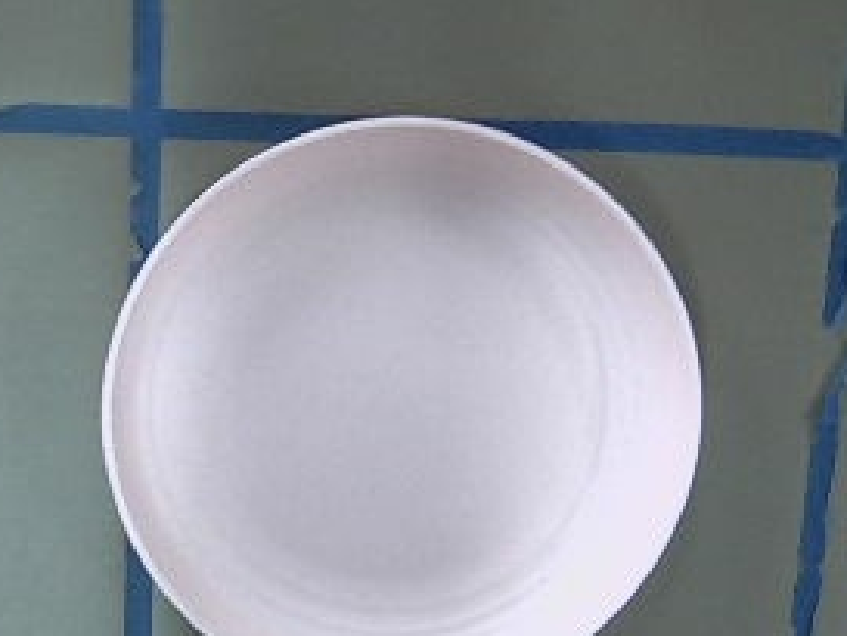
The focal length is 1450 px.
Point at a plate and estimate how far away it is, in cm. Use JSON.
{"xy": [398, 401], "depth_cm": 49.8}
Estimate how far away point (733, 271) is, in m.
0.501
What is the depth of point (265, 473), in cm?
49.8
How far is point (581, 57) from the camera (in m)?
0.485
